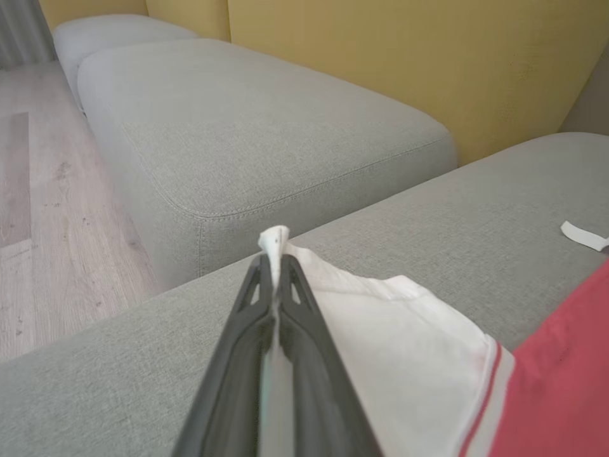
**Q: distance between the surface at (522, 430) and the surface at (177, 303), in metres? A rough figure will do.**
Approx. 0.22 m

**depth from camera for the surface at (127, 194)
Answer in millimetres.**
Approx. 541 mm

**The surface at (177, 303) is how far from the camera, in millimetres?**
Approx. 228 mm

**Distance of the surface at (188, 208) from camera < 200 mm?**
No

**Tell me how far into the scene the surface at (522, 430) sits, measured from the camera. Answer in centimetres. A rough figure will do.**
Approx. 15 cm

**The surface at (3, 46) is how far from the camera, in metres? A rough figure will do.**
Approx. 2.17 m

